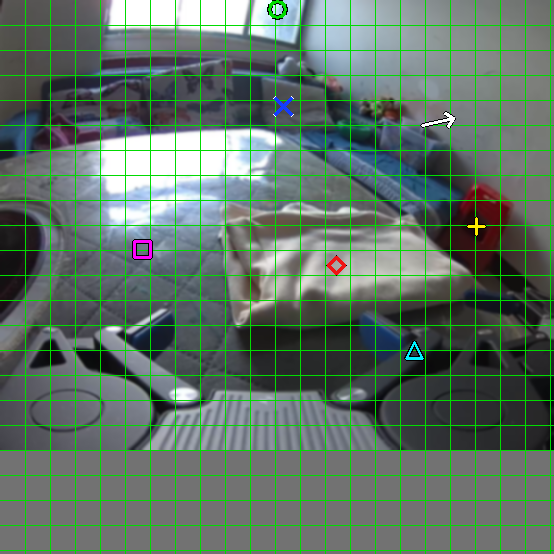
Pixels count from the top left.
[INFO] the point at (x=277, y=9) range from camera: 8 ft
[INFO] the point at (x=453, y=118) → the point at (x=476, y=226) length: 3 ft
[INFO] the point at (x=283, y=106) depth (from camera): 7 ft
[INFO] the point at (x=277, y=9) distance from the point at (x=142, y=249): 11 ft
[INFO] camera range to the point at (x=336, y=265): 1 ft
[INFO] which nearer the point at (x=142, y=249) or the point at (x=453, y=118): The point at (x=142, y=249)
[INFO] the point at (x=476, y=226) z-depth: 5 ft
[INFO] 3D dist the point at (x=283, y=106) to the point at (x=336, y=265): 7 ft
